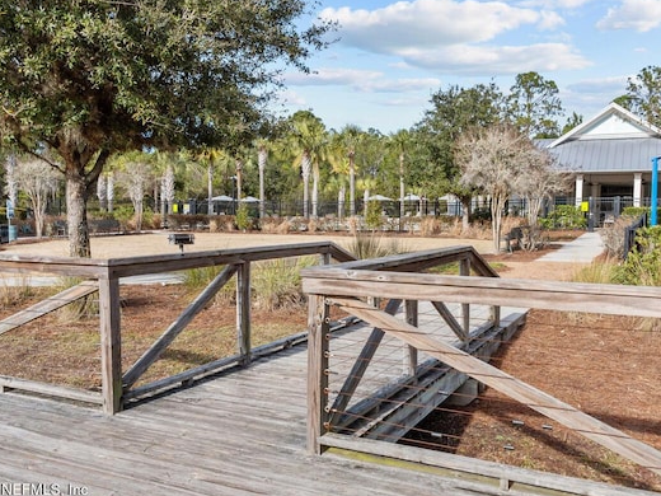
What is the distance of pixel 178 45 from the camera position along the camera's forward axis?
7.91 m

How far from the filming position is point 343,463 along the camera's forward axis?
3510mm

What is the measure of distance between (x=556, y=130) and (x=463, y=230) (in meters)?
44.3

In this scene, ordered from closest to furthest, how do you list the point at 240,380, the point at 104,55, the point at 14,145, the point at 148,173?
the point at 240,380, the point at 104,55, the point at 14,145, the point at 148,173

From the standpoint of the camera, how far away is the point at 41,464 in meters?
3.58

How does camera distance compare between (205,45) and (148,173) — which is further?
(148,173)

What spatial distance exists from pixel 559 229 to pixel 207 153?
2519 centimetres

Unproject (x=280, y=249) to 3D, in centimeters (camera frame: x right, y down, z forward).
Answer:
(-49, 2, 609)

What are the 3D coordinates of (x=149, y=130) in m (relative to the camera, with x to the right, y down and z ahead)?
(-2.76, -1.80, 9.53)

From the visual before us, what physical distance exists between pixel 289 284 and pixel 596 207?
29037 millimetres

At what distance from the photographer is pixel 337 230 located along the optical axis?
108 ft

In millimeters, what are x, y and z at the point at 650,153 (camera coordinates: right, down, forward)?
(17319, -5131, 32635)

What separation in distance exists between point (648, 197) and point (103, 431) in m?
37.0

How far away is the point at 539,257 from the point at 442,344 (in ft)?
50.4

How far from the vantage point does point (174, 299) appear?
10555mm

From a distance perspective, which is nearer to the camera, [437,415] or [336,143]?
[437,415]

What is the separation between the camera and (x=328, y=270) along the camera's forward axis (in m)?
3.65

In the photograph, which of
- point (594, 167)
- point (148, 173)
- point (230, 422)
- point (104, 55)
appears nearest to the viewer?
point (230, 422)

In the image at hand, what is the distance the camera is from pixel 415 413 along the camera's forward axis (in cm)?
495

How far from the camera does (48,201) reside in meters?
43.9

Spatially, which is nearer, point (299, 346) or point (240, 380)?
point (240, 380)

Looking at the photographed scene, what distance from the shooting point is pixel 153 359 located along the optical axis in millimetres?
4731

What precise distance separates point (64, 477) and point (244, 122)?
652 centimetres
